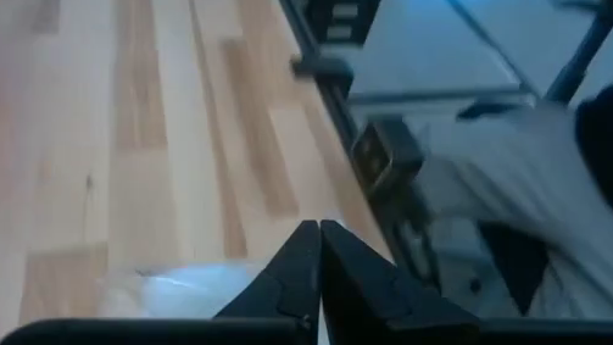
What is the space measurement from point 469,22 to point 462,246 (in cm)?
185.8

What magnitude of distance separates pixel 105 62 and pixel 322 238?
33.2 centimetres

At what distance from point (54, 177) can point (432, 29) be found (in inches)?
84.19

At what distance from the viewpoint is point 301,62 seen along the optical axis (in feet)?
1.269

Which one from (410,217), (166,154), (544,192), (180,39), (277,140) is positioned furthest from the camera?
(544,192)

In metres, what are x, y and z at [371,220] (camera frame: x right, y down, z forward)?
(0.048, 0.035, 0.297)

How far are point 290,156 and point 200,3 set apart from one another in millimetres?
228

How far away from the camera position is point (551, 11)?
246.1 centimetres

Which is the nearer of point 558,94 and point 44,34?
point 44,34

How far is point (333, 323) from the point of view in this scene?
3.42 inches

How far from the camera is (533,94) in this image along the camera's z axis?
6.201 ft

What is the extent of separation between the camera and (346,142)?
34.0cm

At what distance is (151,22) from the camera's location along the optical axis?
39.1 centimetres

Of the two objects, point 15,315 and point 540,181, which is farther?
point 540,181

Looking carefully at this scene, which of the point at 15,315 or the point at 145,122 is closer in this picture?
the point at 15,315

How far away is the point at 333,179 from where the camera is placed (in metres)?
0.313

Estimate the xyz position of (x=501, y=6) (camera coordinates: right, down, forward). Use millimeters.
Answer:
(1167, -995, 2397)

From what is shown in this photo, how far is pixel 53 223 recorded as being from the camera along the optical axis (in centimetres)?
24.7

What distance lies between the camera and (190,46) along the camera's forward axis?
378 mm

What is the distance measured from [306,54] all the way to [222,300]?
0.258 metres

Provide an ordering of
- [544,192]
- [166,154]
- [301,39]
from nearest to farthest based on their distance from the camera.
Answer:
[166,154]
[301,39]
[544,192]

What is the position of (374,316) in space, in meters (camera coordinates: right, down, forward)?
(0.010, 0.022, 0.062)

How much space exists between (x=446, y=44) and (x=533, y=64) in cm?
46.3
